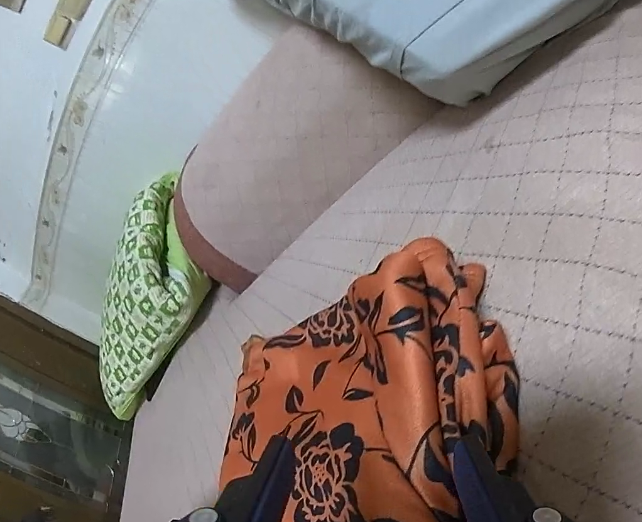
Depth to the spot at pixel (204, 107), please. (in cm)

82.7 centimetres

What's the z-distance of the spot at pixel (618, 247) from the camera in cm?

16.1 centimetres

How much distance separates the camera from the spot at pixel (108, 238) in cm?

109.4 centimetres

